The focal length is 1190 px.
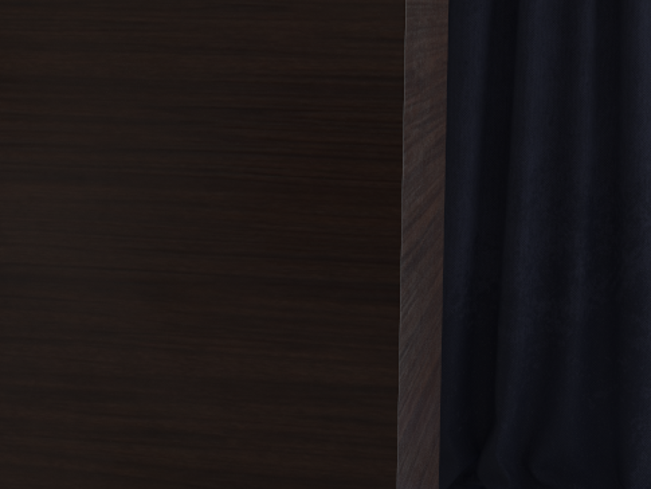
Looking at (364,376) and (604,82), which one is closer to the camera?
(364,376)

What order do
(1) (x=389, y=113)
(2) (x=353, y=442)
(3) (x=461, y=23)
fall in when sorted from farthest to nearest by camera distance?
(3) (x=461, y=23) → (2) (x=353, y=442) → (1) (x=389, y=113)

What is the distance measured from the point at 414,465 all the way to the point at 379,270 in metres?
0.36

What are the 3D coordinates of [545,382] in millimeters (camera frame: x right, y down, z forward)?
(604, 374, 3299)

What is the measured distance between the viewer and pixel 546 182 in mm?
3174

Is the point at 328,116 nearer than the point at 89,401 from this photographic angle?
Yes

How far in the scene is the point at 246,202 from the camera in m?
1.64

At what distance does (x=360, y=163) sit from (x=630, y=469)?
197 centimetres

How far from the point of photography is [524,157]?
3.12 meters

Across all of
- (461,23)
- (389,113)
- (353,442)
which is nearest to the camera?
(389,113)

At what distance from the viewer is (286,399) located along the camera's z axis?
1.68 m

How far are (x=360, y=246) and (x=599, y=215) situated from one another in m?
1.74

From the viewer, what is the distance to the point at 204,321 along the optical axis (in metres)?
1.69

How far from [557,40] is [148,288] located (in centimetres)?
174

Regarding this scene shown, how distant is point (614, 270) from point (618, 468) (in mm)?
543

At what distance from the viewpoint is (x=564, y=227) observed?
3.17 metres

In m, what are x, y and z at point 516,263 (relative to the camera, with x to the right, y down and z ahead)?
(0.51, 0.05, 3.17)

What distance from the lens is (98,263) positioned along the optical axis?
170 centimetres

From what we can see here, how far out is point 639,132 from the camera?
3056mm

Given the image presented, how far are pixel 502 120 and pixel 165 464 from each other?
1751 mm

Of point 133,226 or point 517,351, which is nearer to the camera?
point 133,226

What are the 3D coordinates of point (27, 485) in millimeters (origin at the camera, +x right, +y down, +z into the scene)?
(-422, 337, 1794)

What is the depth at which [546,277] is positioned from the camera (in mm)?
3236
